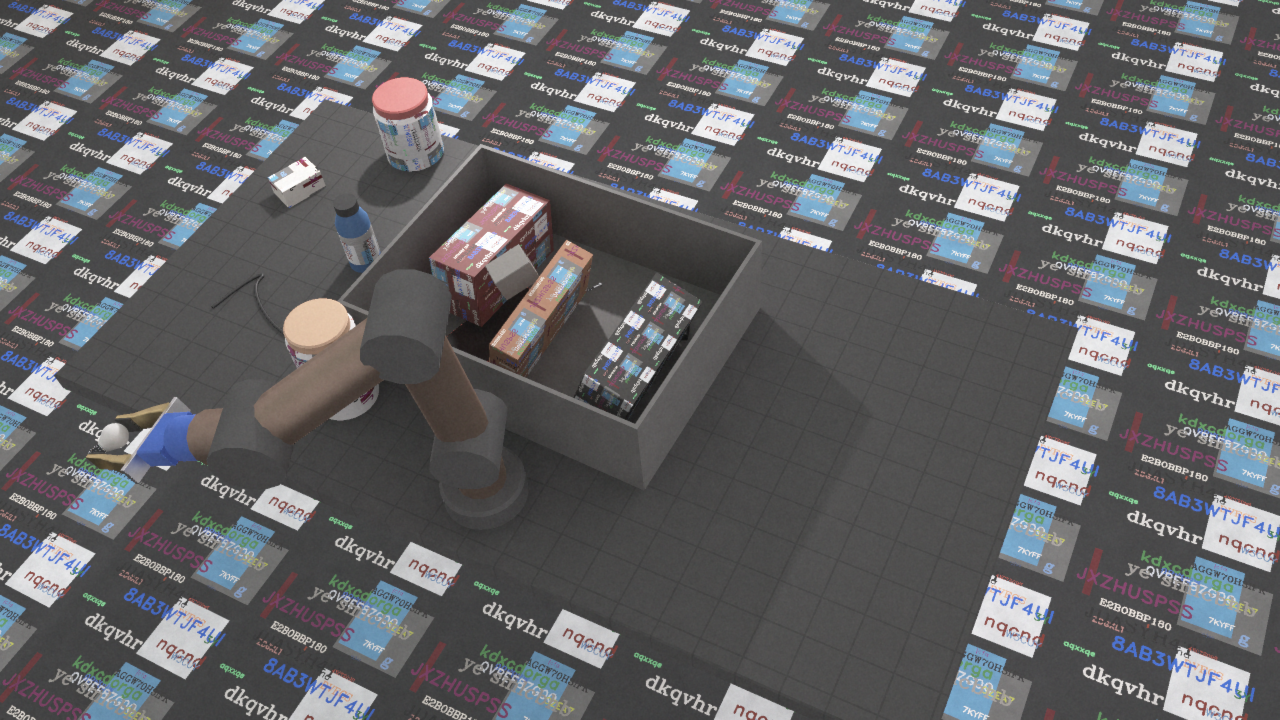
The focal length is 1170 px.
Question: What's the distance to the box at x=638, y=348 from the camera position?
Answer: about 1.30 m

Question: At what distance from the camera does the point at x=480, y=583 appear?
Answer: about 2.04 m

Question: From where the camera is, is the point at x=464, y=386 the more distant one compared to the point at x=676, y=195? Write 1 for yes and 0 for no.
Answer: 0

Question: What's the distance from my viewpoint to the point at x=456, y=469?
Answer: about 1.21 m

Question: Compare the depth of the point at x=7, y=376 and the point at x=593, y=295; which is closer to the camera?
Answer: the point at x=593, y=295

